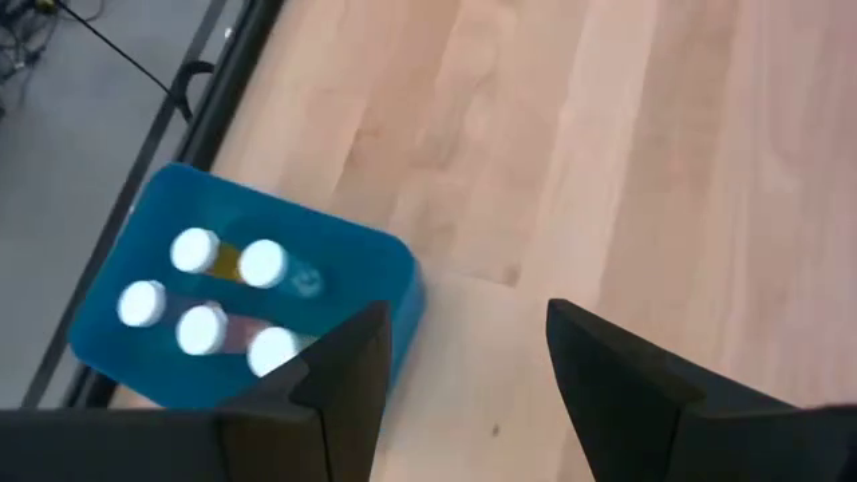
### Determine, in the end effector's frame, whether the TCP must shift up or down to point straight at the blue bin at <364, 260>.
down

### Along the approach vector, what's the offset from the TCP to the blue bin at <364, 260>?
173 millimeters

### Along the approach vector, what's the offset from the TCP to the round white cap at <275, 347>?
91 millimeters

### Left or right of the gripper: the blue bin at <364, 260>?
left

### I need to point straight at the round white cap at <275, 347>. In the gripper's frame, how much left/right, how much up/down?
left: 90 millimeters; down: 68 millimeters

